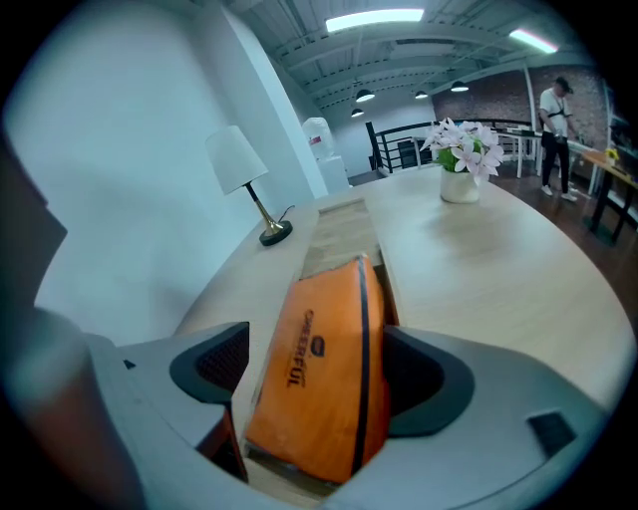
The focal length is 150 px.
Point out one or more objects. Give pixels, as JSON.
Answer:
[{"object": "pack", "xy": [324, 375]}]

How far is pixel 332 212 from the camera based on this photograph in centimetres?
32.9

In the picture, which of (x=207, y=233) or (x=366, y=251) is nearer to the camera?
(x=366, y=251)

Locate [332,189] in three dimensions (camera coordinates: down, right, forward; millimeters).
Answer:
(-695, 166, 1545)

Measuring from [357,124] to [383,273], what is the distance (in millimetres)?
5842

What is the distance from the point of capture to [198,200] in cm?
48.9

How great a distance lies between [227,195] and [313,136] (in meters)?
1.189

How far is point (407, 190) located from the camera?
1.419ft

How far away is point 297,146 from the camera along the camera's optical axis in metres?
0.917

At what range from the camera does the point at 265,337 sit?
225mm

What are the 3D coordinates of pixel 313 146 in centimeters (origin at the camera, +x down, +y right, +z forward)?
(-109.9, -3.6, 135.1)

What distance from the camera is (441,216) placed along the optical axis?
0.279 meters

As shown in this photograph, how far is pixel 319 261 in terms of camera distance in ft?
0.679

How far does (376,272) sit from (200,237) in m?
0.608

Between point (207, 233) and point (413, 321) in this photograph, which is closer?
point (413, 321)

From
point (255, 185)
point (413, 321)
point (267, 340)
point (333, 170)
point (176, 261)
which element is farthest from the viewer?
point (333, 170)

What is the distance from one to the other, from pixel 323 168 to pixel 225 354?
1.648 meters

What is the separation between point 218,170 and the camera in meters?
0.358
